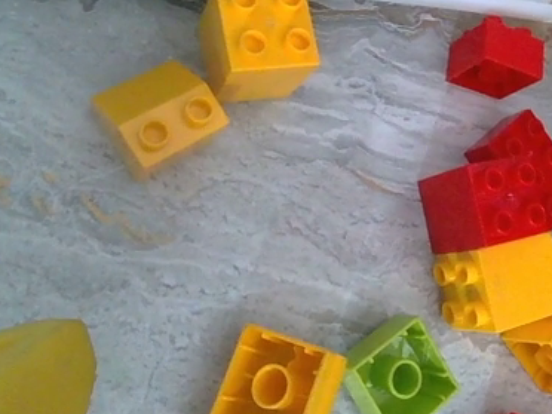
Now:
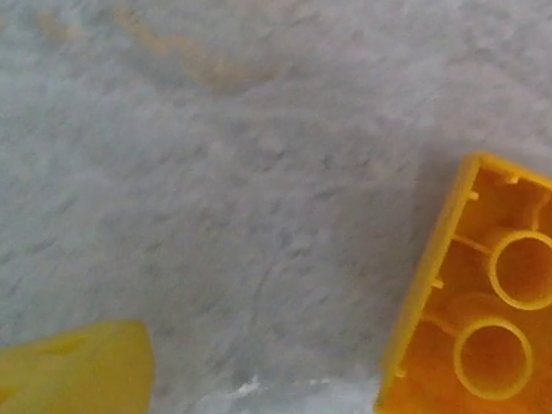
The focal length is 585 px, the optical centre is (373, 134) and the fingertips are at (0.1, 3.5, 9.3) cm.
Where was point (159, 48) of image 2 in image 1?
[107, 220]
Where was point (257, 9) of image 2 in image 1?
[168, 200]
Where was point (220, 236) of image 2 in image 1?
[131, 338]
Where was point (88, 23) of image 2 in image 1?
[64, 204]
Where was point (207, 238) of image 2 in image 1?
[123, 338]
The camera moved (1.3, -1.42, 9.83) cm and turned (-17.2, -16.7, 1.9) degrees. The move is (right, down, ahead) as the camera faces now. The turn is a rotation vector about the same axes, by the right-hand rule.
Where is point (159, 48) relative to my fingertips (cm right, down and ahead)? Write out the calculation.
In image 1: (107, 220)
Lens distortion: small
Corrected for the turn = (107, 220) rotated by (17.2, 16.7, -1.9) degrees = (294, 47)
Shift in x = 294 - 159 = 135 px
Pixels from centre = 294 - 373 = -79 px
Depth = (focal length * move right - pixels from centre * move ahead) / shift = (585 * 1.3 - (-79) * 9.83) / 135 = (760.5 - (-776.57)) / 135 = 1537.07 / 135 = 11.4 cm
Right of the camera = (x - centre x) * depth / focal length = (159 - 373) * 11.4 / 585 = -4.2 cm
Down from the camera = (y - centre y) * depth / focal length = (48 - 134) * 11.4 / 585 = -1.7 cm
From the fingertips = (right, down, depth) - fingertips = (-4.2, -1.7, 11.4) - (0.1, 3.5, 9.3) = (-4.3, -5.2, 2.1) cm
Would closing now pinch that exact spot? no
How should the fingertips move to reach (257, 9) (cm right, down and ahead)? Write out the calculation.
In image 1: (168, 200)
Lens distortion: small
Corrected for the turn = (168, 200) rotated by (17.2, 16.7, -1.9) degrees = (346, 27)
Shift in x = 346 - 257 = 89 px
Pixels from centre = 346 - 373 = -27 px
Depth = (focal length * move right - pixels from centre * move ahead) / shift = (585 * 1.3 - (-27) * 9.83) / 89 = (760.5 - (-265.41)) / 89 = 1025.91 / 89 = 11.5 cm
Right of the camera = (x - centre x) * depth / focal length = (257 - 373) * 11.5 / 585 = -2.3 cm
Down from the camera = (y - centre y) * depth / focal length = (9 - 134) * 11.5 / 585 = -2.5 cm
From the fingertips = (right, down, depth) - fingertips = (-2.3, -2.5, 11.5) - (0.1, 3.5, 9.3) = (-2.4, -6.0, 2.2) cm
Would closing now pinch that exact spot? no
